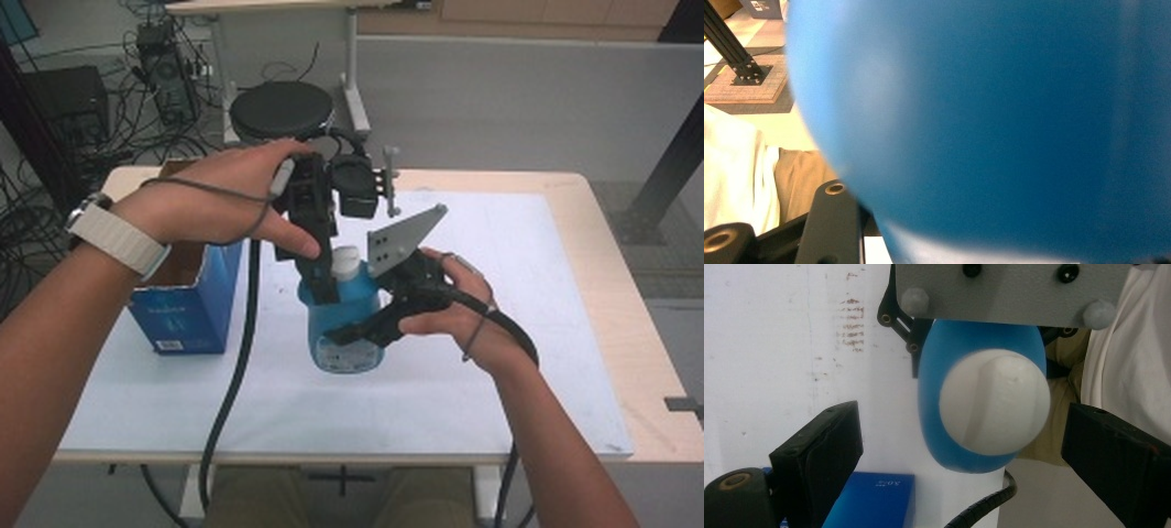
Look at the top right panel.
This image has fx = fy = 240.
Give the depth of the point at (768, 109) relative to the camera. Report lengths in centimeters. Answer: approx. 115 centimeters
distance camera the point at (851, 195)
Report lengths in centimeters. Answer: approx. 8 centimeters
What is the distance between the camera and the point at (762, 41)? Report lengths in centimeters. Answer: approx. 149 centimeters
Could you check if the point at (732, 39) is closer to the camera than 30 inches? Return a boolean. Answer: false
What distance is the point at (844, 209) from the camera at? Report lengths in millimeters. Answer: approx. 71 millimeters
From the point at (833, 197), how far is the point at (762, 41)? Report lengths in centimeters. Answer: approx. 186 centimeters
